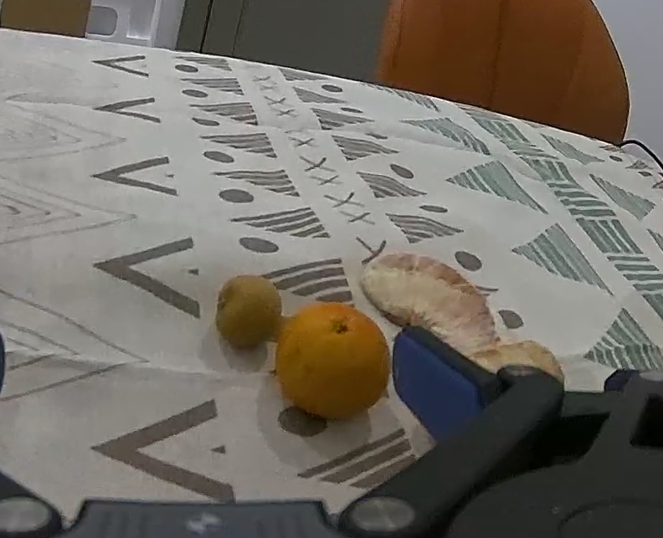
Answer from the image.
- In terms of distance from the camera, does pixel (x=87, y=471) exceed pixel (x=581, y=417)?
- Yes
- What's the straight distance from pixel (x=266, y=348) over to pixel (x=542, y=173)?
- ~0.330 m
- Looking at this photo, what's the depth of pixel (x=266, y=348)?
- I'd say 0.239 m.
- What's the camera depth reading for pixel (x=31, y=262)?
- Depth: 0.226 m.
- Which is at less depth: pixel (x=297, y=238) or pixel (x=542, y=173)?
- Pixel (x=297, y=238).
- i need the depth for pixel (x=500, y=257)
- Around 0.353 m.
